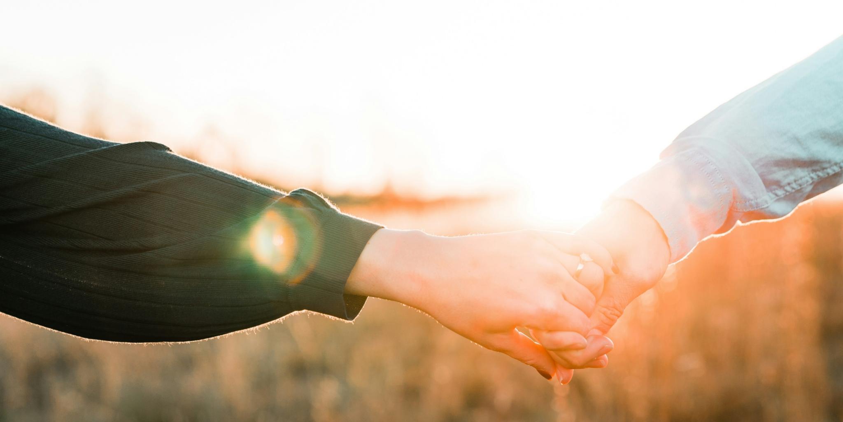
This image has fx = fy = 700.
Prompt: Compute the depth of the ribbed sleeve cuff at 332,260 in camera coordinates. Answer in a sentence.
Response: As far as I can tell, the ribbed sleeve cuff at 332,260 is 564 millimetres from the camera.

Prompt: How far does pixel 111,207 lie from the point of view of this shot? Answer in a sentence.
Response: Relative to the camera, pixel 111,207 sits at a depth of 527 millimetres.

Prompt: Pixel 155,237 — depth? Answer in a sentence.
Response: As far as I can tell, pixel 155,237 is 530 millimetres from the camera.

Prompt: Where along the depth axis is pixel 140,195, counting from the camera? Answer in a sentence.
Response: The distance between the lens and pixel 140,195 is 534 millimetres.

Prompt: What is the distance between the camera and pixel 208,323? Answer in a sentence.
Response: The depth at pixel 208,323 is 548 millimetres.

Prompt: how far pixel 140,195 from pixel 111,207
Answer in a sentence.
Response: The distance of pixel 140,195 from pixel 111,207 is about 22 millimetres.

